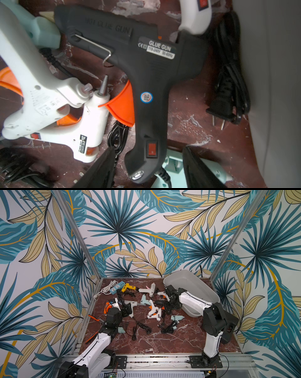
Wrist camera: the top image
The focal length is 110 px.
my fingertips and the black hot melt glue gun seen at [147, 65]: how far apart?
73 millimeters.

